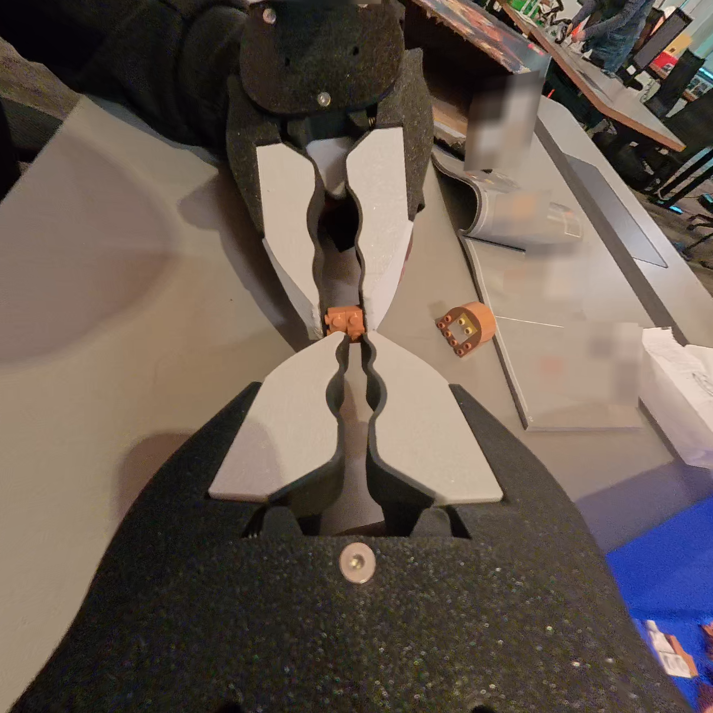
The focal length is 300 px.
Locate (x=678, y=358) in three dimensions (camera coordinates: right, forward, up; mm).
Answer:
(300, 279, -2)

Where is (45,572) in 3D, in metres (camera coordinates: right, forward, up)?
(-0.110, 0.106, -0.077)

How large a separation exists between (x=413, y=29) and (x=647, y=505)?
2.472 ft

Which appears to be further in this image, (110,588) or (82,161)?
(82,161)

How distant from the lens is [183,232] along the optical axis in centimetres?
19.3

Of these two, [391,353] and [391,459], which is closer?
[391,459]

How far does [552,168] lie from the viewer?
477mm

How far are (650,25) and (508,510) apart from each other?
456.4 centimetres

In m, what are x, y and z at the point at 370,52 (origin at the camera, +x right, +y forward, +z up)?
(0.006, 0.128, 0.130)

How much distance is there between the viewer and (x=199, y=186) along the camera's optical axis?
0.216 meters

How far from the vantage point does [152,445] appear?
0.440 ft

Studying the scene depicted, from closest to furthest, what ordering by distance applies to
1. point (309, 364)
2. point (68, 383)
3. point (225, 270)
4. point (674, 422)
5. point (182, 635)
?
1. point (182, 635)
2. point (309, 364)
3. point (68, 383)
4. point (225, 270)
5. point (674, 422)

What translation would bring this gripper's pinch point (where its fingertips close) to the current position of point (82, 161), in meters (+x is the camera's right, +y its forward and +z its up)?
(-0.177, 0.049, 0.116)

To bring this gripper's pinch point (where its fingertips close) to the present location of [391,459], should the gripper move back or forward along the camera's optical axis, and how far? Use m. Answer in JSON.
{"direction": "back", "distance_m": 0.072}

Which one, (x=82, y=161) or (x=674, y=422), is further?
(x=674, y=422)

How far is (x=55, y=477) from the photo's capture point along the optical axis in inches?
4.68

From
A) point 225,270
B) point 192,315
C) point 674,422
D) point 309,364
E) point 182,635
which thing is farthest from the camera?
point 674,422

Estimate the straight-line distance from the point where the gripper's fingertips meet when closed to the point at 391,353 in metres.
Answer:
0.037

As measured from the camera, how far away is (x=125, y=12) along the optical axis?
0.186 m

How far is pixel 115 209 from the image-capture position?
185 mm

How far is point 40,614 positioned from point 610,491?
302 millimetres

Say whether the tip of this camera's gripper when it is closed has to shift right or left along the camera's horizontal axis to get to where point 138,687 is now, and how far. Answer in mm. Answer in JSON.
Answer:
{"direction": "left", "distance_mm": 27}

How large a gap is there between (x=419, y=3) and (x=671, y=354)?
0.477 metres

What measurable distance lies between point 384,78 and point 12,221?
0.672 feet

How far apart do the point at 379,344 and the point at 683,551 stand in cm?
18.6

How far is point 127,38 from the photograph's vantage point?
192 mm

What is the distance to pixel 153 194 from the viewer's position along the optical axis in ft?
0.655
